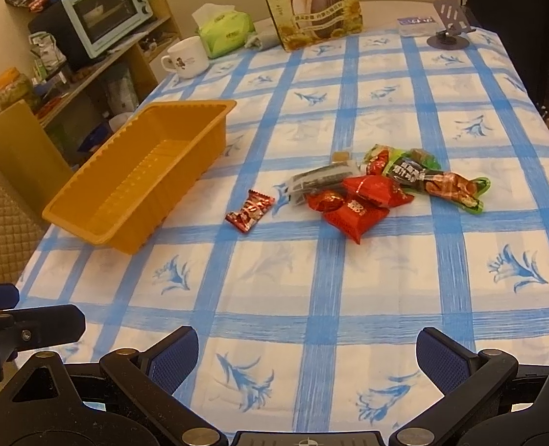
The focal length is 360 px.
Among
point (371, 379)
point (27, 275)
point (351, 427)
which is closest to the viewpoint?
point (351, 427)

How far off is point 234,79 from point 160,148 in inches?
9.14

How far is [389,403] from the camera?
242 millimetres

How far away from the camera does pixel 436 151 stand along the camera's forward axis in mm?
407

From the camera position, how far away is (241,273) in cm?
37.0

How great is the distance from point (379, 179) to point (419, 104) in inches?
8.66

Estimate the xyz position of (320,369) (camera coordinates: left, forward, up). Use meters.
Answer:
(-0.035, 0.278, -0.118)

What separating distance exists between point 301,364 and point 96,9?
1507 millimetres

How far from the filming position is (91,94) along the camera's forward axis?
148.6 centimetres

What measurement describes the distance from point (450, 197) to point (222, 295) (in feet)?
0.824

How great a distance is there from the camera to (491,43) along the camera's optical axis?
57.4cm

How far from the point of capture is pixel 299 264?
14.01 inches

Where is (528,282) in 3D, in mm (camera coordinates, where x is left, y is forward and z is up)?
(-224, 264, -51)

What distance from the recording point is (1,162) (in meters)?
1.058

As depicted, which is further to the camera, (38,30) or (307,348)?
(38,30)

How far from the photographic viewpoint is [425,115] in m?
0.460

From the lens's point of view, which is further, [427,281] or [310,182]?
[310,182]
